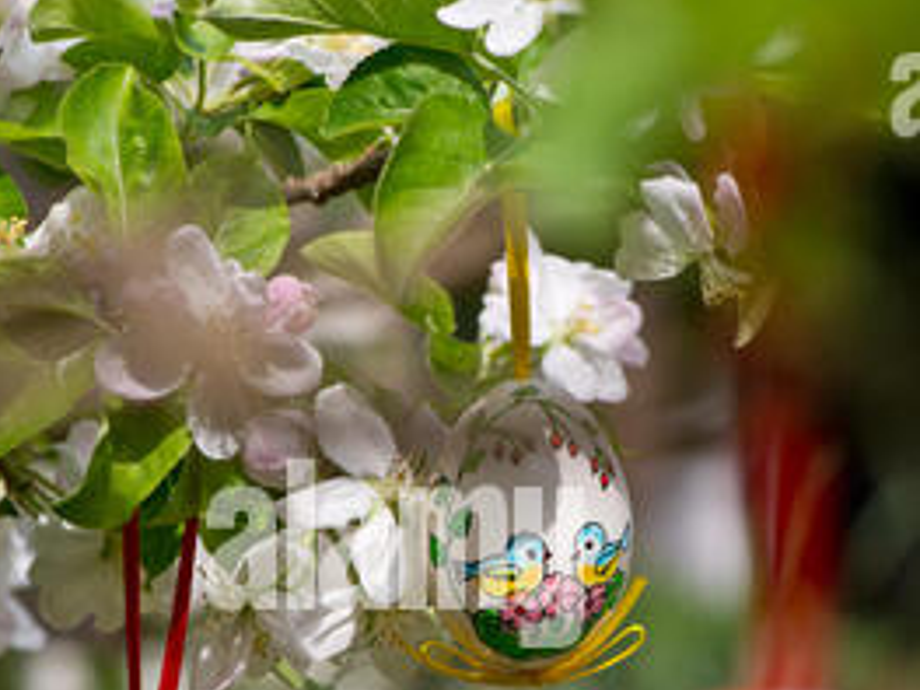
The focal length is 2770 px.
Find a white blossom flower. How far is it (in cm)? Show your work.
Pixel: (211, 341)
Edges: (127, 313), (320, 376)
Apparent size = √((320 − 127)² + (376 − 313)²) = 203 px
True size ≈ 3.9 cm
Distance from the camera = focal length × true size / apparent size = 2770 × 3.9 / 203 = 53.2 cm
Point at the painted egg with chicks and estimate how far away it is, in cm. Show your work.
Pixel: (529, 523)
Edges: (529, 667), (533, 383)
Apparent size = √((533 − 529)² + (667 − 383)²) = 284 px
True size ≈ 5.5 cm
Distance from the camera = focal length × true size / apparent size = 2770 × 5.5 / 284 = 53.6 cm
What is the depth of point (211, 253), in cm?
52.1
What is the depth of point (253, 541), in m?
0.56
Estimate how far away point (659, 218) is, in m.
0.53
